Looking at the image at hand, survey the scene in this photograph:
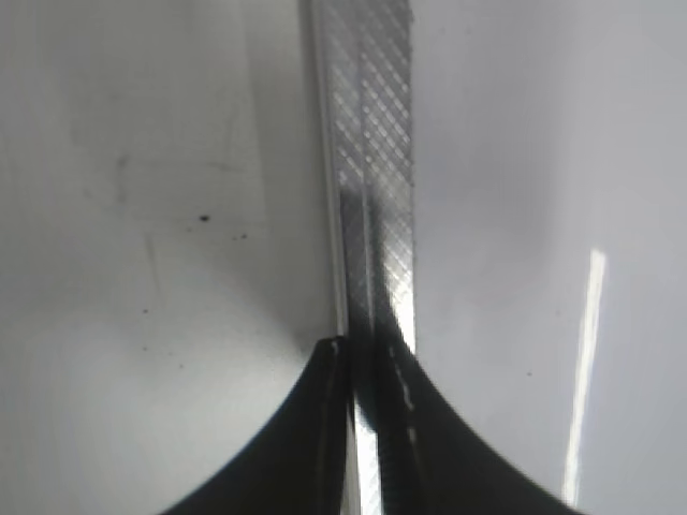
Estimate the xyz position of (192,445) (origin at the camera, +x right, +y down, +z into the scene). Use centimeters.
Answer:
(-3.5, 4.8, 12.4)

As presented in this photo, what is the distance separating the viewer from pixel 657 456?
5.79 inches

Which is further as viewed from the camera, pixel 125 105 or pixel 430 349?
pixel 430 349

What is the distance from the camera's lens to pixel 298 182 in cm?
10.2

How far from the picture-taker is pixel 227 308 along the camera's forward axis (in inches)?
4.43

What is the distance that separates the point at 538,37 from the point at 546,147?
22 millimetres

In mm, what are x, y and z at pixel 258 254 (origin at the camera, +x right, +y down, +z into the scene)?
(-17, 3, 107)

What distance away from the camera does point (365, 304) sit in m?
0.107

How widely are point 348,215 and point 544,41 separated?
50 millimetres

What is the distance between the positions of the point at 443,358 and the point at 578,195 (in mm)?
46

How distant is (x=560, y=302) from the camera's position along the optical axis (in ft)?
0.401

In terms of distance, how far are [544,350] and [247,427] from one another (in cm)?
7.3

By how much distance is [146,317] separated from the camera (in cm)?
11.2

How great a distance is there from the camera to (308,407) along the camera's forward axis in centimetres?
8.8

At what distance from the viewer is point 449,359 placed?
0.122 metres

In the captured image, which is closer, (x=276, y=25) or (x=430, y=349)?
(x=276, y=25)

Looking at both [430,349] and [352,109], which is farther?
[430,349]

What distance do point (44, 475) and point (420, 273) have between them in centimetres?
9.6

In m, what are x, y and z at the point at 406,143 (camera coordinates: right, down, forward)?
(0.012, -0.018, 0.100)

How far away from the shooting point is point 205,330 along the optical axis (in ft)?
0.377

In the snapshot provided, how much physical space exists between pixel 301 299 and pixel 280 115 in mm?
38
